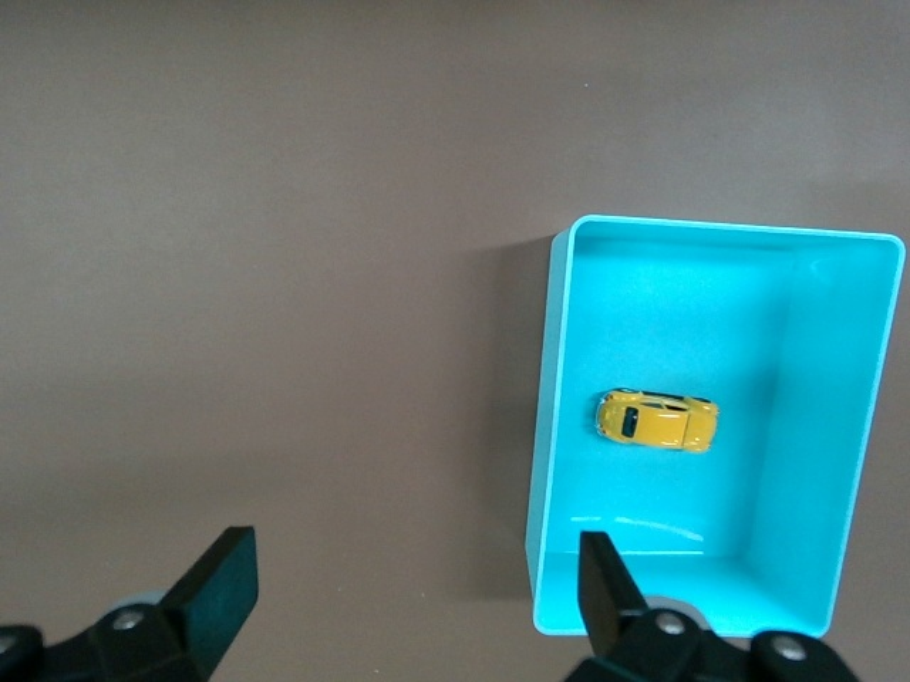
Operator: Measuring x from the photo's centre, increasing to the left, is the yellow beetle car's horizontal error negative or positive?
Robot: Negative
Operator: A puck slides from the yellow beetle car horizontally toward the left border of the image. Will it go over the image's central vertical line?
Robot: Yes
